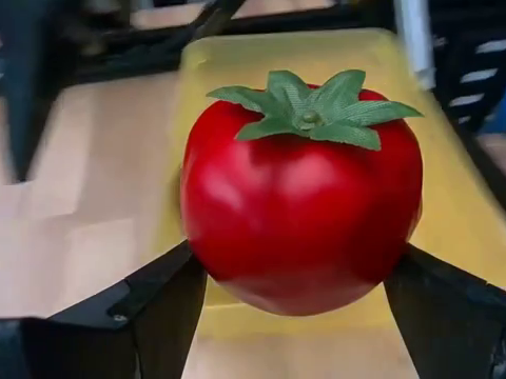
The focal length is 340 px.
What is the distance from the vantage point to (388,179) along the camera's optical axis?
0.075 meters

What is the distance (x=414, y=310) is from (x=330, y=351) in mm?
131

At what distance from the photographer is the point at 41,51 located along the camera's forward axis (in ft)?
0.459

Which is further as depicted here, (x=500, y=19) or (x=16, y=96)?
(x=500, y=19)

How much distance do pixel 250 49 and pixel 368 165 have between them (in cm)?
27.5

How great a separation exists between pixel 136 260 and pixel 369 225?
0.695 feet

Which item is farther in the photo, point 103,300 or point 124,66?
point 124,66

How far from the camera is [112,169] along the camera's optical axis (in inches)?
12.27

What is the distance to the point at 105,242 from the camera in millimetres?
262

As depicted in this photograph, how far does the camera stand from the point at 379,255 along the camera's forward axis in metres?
0.080

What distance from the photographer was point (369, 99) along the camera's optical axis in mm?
87

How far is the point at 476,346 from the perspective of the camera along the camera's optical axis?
0.063 metres

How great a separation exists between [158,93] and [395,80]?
244 mm

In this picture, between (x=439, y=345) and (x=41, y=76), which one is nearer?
(x=439, y=345)

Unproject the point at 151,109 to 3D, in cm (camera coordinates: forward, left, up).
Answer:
(36.3, 10.6, 8.3)

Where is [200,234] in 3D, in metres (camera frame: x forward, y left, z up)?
(0.082, 0.012, -0.011)

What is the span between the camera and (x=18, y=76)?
14.2 cm

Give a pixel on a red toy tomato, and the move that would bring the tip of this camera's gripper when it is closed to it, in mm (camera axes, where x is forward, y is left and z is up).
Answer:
[302, 200], offset (-38, 5, 18)
